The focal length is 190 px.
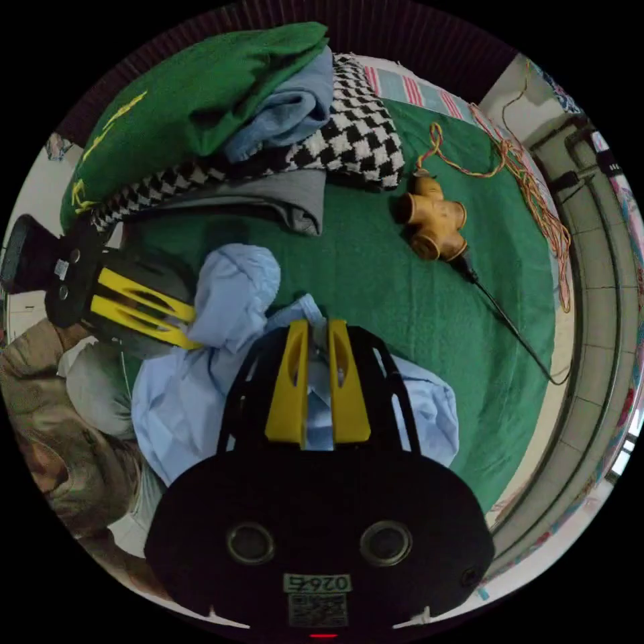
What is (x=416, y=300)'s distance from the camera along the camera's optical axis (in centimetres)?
23.2

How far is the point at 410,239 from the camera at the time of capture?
0.752 feet

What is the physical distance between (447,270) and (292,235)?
8.88 inches

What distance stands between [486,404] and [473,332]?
13.8 centimetres

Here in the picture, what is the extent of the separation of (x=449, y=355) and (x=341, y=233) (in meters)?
0.225

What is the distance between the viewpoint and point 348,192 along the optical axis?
22.4 cm

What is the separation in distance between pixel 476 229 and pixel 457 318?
6.41 inches

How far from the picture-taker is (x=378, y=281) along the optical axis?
230mm

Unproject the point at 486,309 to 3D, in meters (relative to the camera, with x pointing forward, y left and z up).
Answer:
(0.236, -0.262, 0.029)

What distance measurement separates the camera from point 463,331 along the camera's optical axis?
23.3cm

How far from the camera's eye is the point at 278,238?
0.223 metres

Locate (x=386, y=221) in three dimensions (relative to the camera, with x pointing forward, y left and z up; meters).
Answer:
(0.227, -0.086, 0.146)

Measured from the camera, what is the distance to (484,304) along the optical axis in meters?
0.237

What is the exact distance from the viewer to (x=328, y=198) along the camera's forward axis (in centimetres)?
22.3

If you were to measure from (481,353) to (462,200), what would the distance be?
261mm

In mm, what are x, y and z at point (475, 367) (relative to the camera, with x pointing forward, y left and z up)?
(235, -238, -63)

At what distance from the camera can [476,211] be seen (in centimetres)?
22.7

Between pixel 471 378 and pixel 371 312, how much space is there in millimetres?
197
